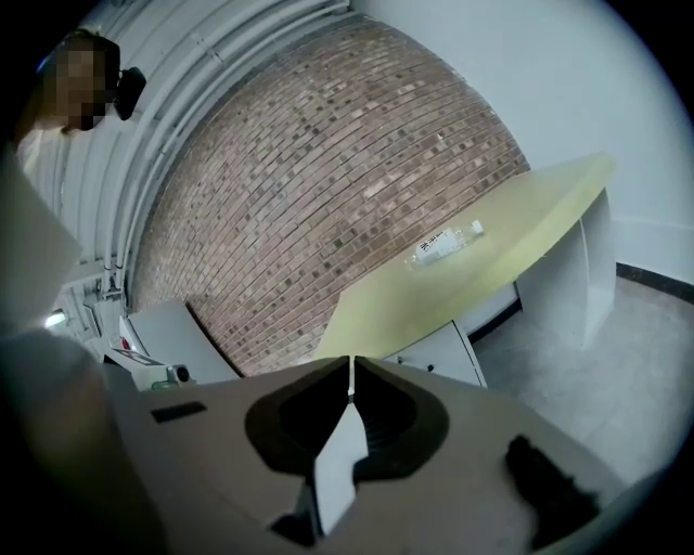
Of the two, the spot at (292, 220) and the white cabinet @ (440, 352), the farther is the spot at (292, 220).
In this image, the depth of the spot at (444, 298) is roughly 265 millimetres.
Between the white cabinet @ (440, 352) and the spot at (445, 235), the distance is 293 millimetres.
In terms of distance to the camera, between the spot at (253, 241) and the spot at (412, 209) the larger belongs to the spot at (253, 241).
Relative to the camera, the spot at (214, 364) sits at a depth of 1044 millimetres.
The distance between the lens and the spot at (258, 168) is 804 millimetres.
The spot at (445, 235) lies at roughly 379 millimetres from the camera.
